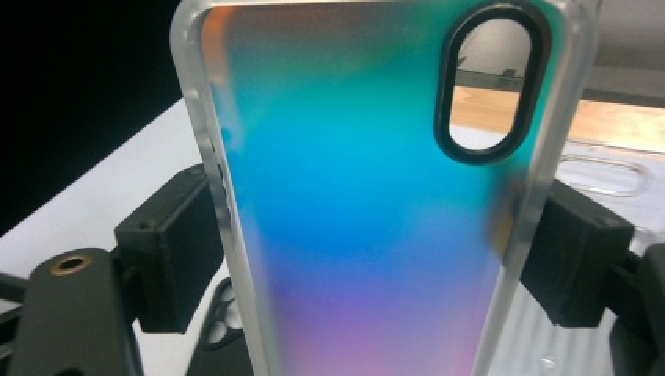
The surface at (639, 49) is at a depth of 1.18 metres.
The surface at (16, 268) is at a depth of 0.42 metres.
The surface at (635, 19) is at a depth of 1.13 metres.
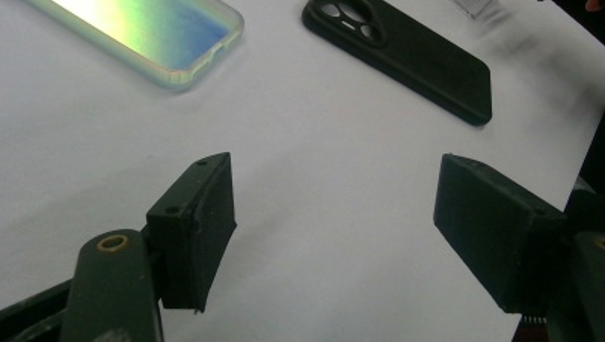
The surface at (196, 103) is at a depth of 0.17 metres.
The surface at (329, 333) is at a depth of 0.14 metres.
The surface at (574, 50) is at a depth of 0.40 metres.
